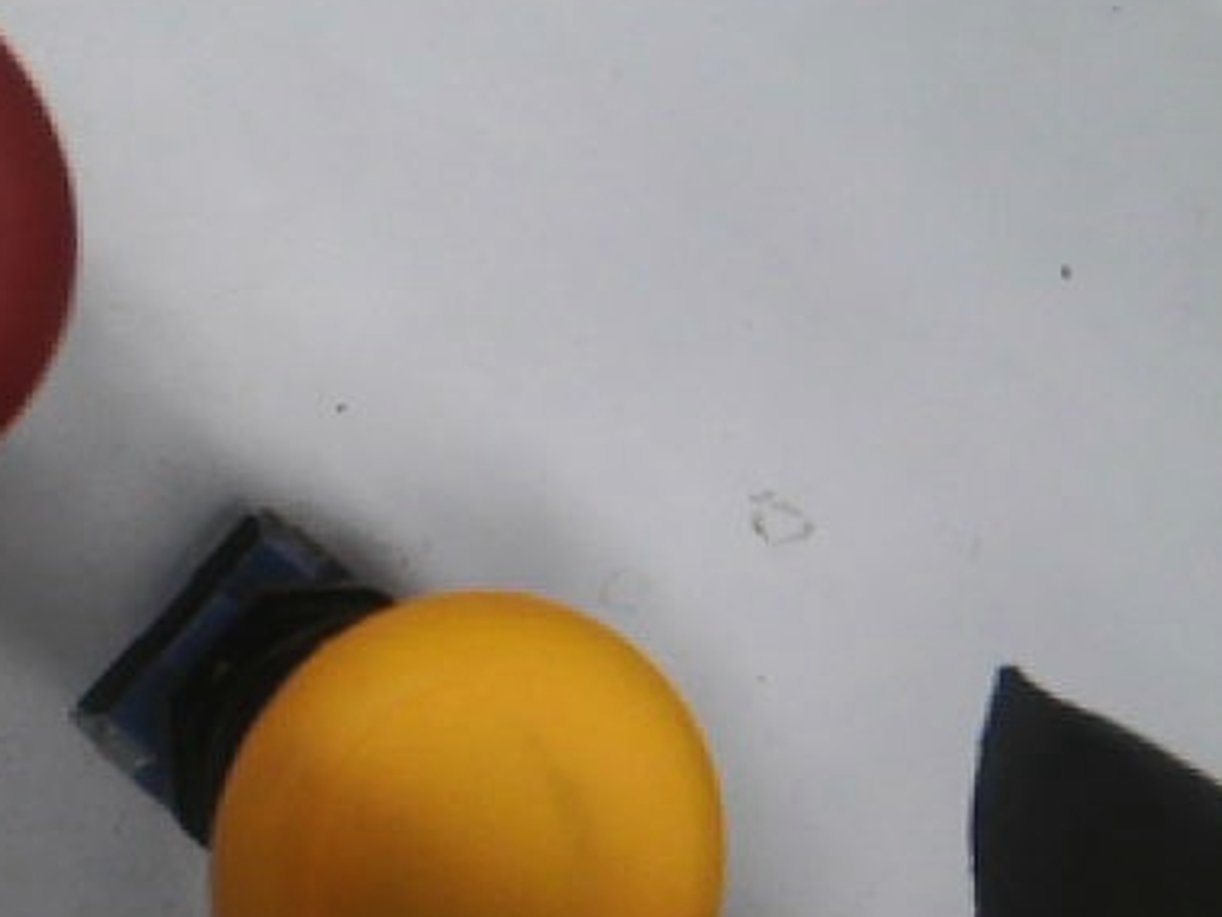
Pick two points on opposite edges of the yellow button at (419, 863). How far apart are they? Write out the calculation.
Physical size ≈ 3.7 cm
Opposite edges: (213, 863), (721, 863)
Size in pixels = 721 - 213 = 508 px
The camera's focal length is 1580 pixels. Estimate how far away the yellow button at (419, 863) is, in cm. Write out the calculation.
Distance from the camera = focal length × physical size / size in pixels = 1580 × 3.7 / 508 = 11.5 cm
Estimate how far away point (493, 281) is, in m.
0.190
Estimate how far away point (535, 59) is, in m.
0.191
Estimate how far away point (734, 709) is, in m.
0.201
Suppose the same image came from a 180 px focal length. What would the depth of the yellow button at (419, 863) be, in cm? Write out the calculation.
Distance from the camera = focal length × physical size / size in pixels = 180 × 3.7 / 508 = 1.3 cm
